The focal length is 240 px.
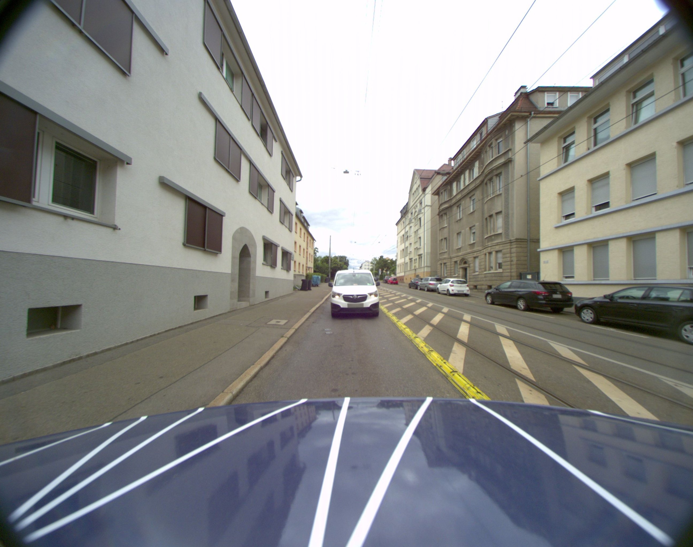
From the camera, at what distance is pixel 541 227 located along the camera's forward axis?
50.0ft

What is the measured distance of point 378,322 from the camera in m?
8.54

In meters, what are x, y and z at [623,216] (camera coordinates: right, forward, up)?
(12.19, 10.78, 2.65)

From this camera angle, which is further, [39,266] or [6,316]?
[39,266]

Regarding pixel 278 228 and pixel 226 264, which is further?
pixel 278 228

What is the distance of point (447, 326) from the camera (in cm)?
794

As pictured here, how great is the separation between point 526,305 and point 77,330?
14313mm

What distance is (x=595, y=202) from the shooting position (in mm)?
12207

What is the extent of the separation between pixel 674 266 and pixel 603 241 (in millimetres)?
2830

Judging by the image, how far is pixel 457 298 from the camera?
18751mm

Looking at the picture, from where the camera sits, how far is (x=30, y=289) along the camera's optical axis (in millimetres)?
3224

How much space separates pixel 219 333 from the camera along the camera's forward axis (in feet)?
20.6

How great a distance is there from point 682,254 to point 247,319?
52.2 ft

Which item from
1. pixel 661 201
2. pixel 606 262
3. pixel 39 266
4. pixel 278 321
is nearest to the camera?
pixel 39 266

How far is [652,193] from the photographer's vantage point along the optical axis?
9947 mm

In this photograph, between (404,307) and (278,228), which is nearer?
(404,307)

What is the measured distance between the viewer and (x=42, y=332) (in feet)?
11.9

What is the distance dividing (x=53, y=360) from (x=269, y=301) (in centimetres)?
944

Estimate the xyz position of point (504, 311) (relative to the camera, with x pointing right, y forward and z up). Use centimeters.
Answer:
(741, 1152, -167)

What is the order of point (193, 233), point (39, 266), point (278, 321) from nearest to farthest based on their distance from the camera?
point (39, 266), point (193, 233), point (278, 321)

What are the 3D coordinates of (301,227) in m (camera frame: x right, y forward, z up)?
(-6.86, 36.14, 7.25)

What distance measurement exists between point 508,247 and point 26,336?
23.3 metres

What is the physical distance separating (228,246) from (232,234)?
0.54 meters
